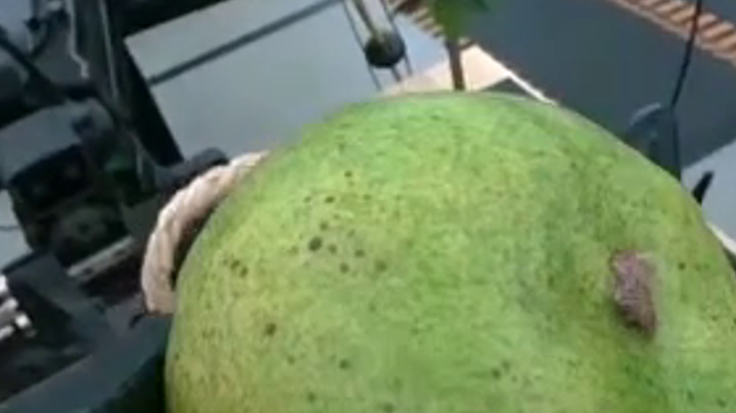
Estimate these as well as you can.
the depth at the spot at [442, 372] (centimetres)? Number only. 7.6
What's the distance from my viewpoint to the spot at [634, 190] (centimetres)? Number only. 9.2
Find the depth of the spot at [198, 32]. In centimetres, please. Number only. 291.1
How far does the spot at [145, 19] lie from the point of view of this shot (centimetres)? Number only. 95.8
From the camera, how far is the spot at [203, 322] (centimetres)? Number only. 8.7
